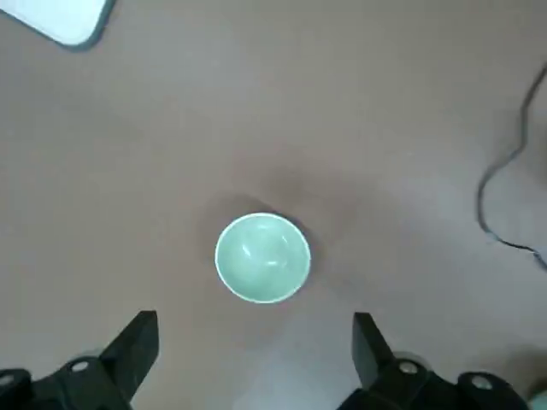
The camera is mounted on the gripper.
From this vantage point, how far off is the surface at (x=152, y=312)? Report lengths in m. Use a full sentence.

The z-distance from the camera to the surface at (x=152, y=312) is 0.135 m.

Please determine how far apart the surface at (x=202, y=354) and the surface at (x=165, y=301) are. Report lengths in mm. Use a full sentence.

As the crow flies, the surface at (x=202, y=354) to the surface at (x=165, y=301) is 104 mm.

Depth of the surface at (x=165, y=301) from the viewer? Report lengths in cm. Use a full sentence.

Looking through the camera, the surface at (x=165, y=301) is about 49.9 cm away.

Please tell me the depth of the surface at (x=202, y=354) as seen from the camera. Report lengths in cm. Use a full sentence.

Measured from the camera, the surface at (x=202, y=354) is 51.6 cm away.

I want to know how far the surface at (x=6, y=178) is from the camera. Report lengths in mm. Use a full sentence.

Seen from the camera, the surface at (x=6, y=178) lies at a depth of 468 mm.

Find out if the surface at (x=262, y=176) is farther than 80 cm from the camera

no

